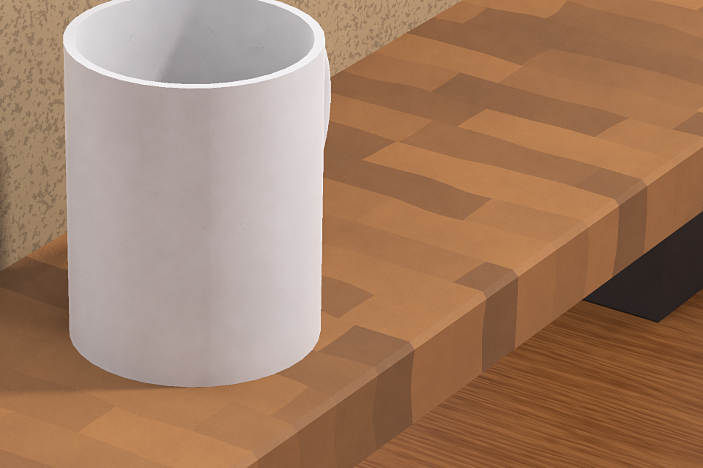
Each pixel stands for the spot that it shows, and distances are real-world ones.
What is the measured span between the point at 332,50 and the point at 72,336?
0.23 metres

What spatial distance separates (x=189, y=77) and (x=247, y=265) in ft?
0.26

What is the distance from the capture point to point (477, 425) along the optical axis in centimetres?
280.0

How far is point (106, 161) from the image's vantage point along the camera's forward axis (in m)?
0.95

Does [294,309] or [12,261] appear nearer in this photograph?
[294,309]

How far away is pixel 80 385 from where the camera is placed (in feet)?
3.20

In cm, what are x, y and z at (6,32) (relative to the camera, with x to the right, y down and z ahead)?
(-10.6, -6.2, 101.4)

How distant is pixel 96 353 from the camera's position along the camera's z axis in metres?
0.98

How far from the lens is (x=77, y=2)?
104.2 centimetres

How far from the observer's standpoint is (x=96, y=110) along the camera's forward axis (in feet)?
3.11

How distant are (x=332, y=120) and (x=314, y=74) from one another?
0.650ft

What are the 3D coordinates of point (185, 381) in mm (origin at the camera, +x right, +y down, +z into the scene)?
(-49, 44, 974)

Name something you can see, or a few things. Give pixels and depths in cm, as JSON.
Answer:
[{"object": "mug", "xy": [195, 187], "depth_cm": 94.7}]

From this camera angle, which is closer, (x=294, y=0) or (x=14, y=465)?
(x=14, y=465)

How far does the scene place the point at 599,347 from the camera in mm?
2935

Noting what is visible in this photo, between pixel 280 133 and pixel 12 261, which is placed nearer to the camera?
pixel 280 133

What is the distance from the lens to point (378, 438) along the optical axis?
99.8 cm

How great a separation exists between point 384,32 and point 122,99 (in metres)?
0.29
